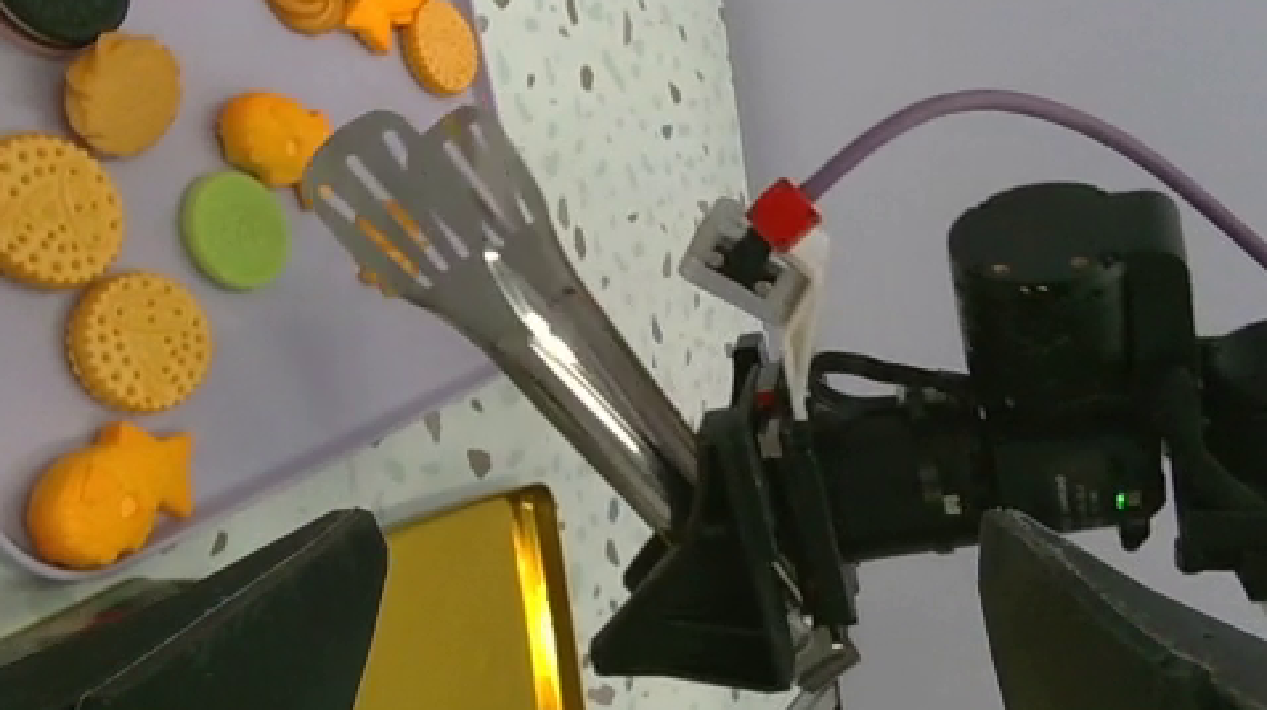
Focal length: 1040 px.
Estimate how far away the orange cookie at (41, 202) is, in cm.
32.4
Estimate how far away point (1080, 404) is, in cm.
32.3
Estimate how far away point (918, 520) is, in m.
0.351
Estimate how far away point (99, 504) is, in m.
0.313
